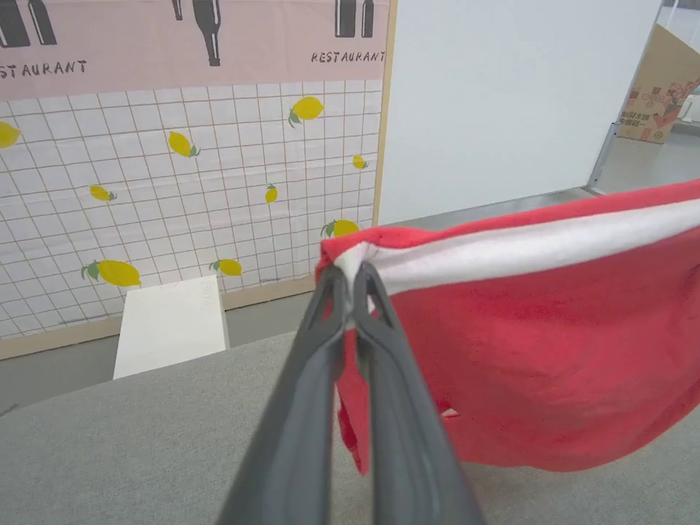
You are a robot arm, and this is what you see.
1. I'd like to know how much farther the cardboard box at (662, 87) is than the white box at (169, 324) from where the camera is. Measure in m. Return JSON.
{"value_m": 1.438}
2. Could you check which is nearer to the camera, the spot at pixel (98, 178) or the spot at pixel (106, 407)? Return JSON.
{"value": "spot at pixel (106, 407)"}
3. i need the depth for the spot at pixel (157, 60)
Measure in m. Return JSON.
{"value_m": 0.625}
